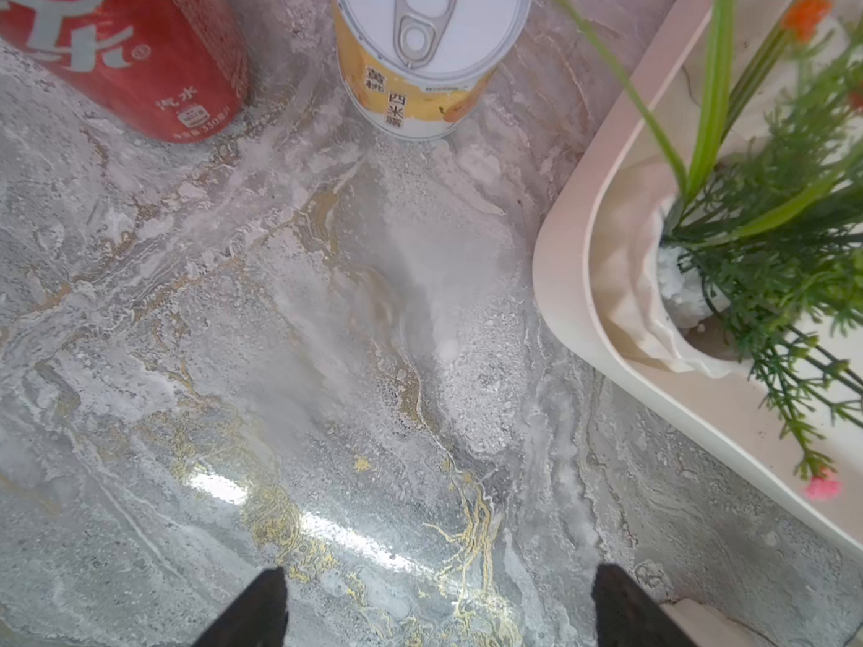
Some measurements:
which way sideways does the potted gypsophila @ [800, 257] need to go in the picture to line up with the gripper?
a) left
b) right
a
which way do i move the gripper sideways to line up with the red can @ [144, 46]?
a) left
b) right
a
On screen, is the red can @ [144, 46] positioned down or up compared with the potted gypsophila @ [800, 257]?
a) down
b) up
b
